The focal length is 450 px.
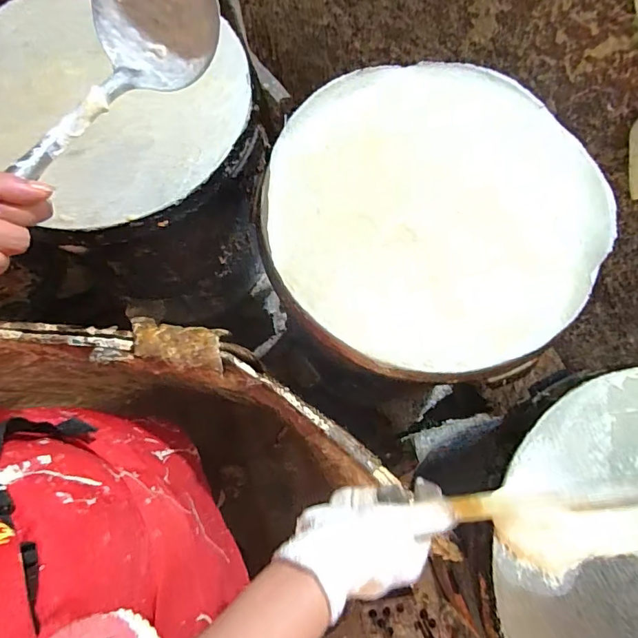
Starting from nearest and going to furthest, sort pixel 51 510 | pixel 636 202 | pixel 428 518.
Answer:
pixel 51 510 < pixel 428 518 < pixel 636 202

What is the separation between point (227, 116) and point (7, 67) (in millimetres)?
292

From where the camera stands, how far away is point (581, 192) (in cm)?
51.4

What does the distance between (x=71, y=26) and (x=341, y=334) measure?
525 millimetres

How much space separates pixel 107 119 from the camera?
1.795 feet

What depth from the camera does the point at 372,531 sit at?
35.9cm

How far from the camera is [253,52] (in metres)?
1.50

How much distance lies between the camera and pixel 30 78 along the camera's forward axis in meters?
0.58

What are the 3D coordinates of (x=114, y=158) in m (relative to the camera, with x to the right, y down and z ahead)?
(-0.242, -0.190, 0.538)

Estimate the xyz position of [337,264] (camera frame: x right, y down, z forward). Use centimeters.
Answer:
(2.0, -6.0, 49.5)

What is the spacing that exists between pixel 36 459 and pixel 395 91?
0.53 metres

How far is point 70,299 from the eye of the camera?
1.00 metres

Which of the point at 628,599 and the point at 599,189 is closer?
the point at 628,599

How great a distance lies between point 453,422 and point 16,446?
31.54 inches

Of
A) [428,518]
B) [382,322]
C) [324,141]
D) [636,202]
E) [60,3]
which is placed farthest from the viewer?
[636,202]

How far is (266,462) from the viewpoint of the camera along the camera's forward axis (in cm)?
122.9

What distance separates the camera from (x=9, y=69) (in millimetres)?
577

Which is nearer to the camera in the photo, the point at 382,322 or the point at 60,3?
the point at 382,322

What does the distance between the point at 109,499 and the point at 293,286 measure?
0.26 m

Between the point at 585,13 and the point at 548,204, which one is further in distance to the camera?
the point at 585,13

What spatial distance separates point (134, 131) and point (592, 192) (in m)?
0.54

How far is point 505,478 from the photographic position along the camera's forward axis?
1.413ft

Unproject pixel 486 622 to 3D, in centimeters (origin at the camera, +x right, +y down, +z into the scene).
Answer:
(15.3, 27.8, 41.6)
